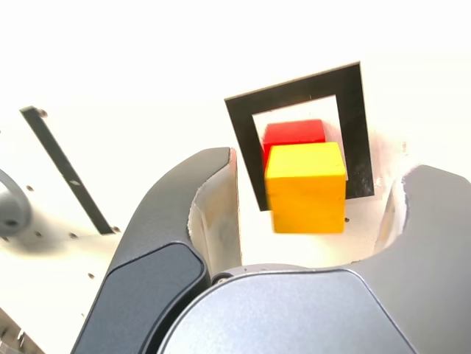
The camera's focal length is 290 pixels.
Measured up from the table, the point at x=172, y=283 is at 17.5 cm.
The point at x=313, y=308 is 17.9 cm above the table.
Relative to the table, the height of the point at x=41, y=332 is 0.0 cm.
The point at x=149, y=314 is 18.2 cm above the table.
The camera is 21.5 cm above the table.
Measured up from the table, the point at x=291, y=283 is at 17.4 cm.
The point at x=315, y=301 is 17.7 cm above the table.
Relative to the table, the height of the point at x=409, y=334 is 18.1 cm.
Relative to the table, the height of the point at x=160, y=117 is 0.0 cm.
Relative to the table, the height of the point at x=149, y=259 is 16.9 cm.
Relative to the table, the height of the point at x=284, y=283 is 17.4 cm.
